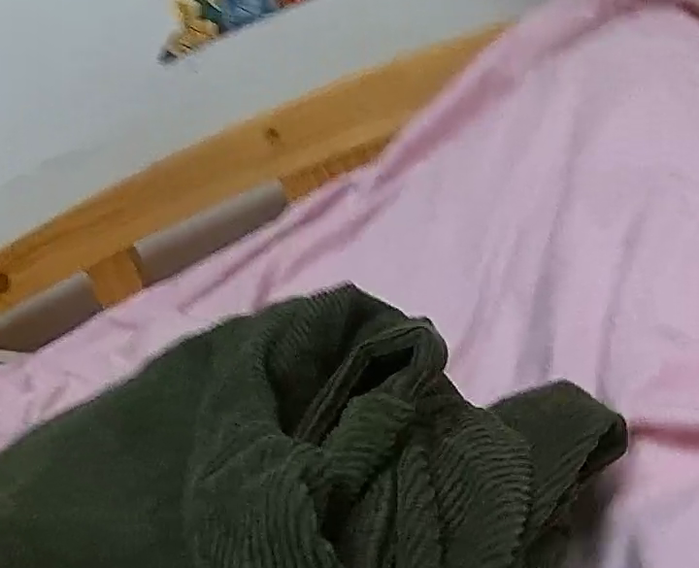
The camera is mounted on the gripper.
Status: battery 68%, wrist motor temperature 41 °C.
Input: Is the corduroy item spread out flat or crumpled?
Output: Crumpled
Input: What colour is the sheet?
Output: Pink
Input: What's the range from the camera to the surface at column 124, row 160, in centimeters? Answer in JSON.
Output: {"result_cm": 66.8}
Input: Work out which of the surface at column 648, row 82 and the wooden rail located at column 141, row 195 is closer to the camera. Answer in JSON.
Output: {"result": "surface at column 648, row 82"}
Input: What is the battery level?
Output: 68%
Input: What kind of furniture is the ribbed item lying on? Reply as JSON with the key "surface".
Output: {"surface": "bed"}
